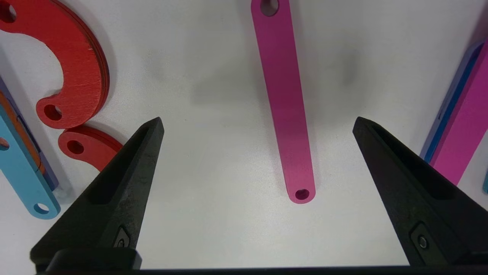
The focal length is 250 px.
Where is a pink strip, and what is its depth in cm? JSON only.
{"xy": [273, 27], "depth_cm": 11.8}
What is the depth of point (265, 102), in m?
0.140
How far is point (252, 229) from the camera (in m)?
0.184
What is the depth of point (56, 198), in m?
0.173
